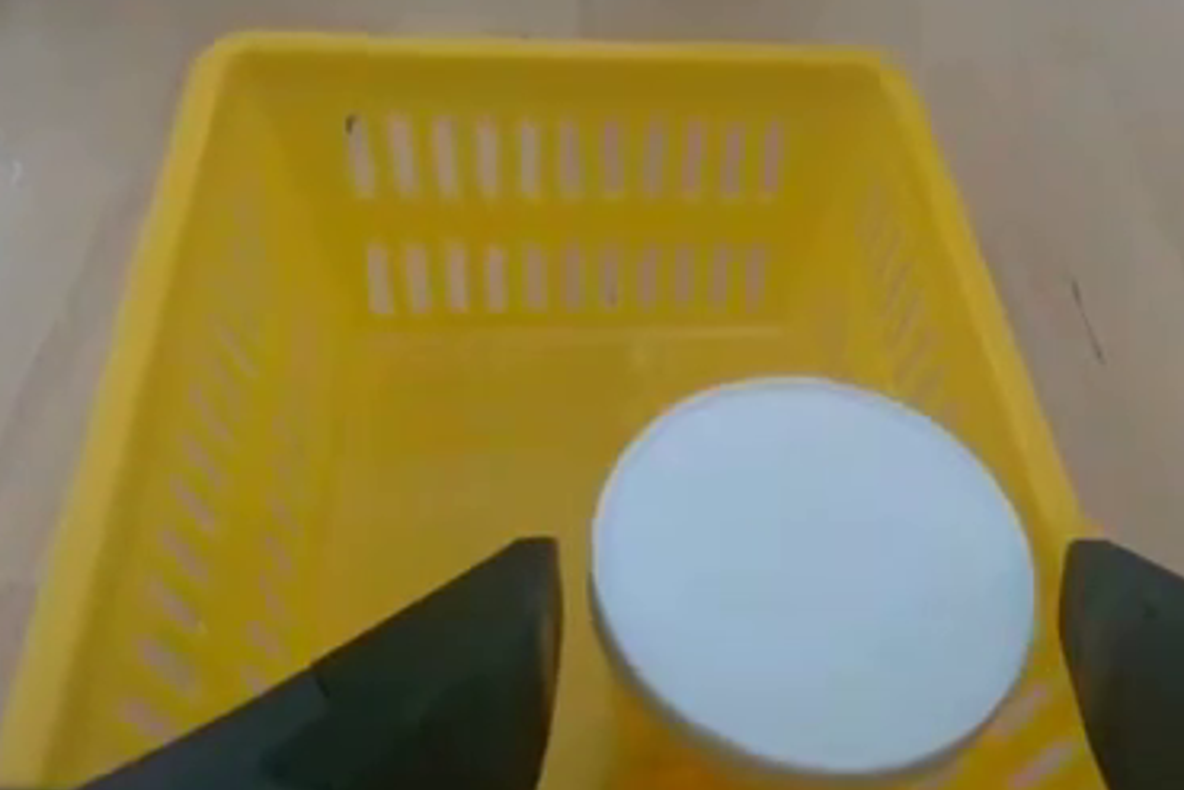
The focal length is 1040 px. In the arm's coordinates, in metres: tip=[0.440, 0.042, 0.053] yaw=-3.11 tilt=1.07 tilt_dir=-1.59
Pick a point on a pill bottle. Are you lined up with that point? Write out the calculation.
Pill bottle: pixel (804, 622)
Going straight down, the gripper lands at: (822, 600)
Error right in the image ≈ -0.003 m
Error up in the image ≈ -0.007 m
Image right, in the arm's axes = (cos(yaw), sin(yaw)) = (cos(-3.11), sin(-3.11)) = (-1.000, -0.032)
Image up, in the arm's axes = (-sin(yaw), cos(yaw)) = (0.032, -1.000)
Move = error right · image right + error up · image up = -0.003 · (-1.000, -0.032) + (-0.007) · (0.032, -1.000) = (0.003, 0.007) m
Target = tip + move = (0.440, 0.042) + (0.003, 0.007) = (0.443, 0.049) m
Length of the move = √(0.003² + 0.007²) = 0.008 m
Lined up (within 0.02 m)? 0.008 < 0.02, so yes
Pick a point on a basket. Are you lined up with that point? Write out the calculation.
Basket: pixel (280, 334)
Going straight down, the gripper lands at: (822, 600)
Error right in the image ≈ -0.077 m
Error up in the image ≈ 0.059 m
Image right, in the arm's axes = (cos(yaw), sin(yaw)) = (cos(-3.11), sin(-3.11)) = (-1.000, -0.032)
Image up, in the arm's axes = (-sin(yaw), cos(yaw)) = (0.032, -1.000)
Move = error right · image right + error up · image up = -0.077 · (-1.000, -0.032) + 0.059 · (0.032, -1.000) = (0.079, -0.057) m
Target = tip + move = (0.440, 0.042) + (0.079, -0.057) = (0.519, -0.015) m
Length of the move = √(0.079² + (-0.057)²) = 0.097 m
Lined up (within 0.02 m)? 0.097 ≥ 0.02, so no
